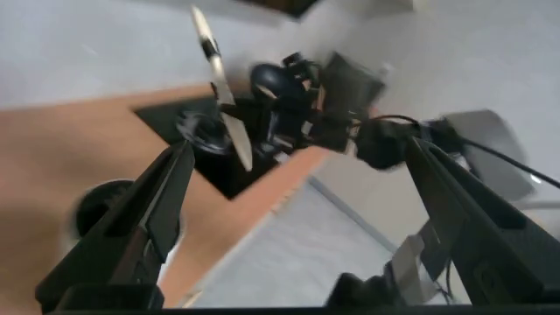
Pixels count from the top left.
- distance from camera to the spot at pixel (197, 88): 108 cm.
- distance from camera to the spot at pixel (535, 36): 163 cm.
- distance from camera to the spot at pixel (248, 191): 82 cm.
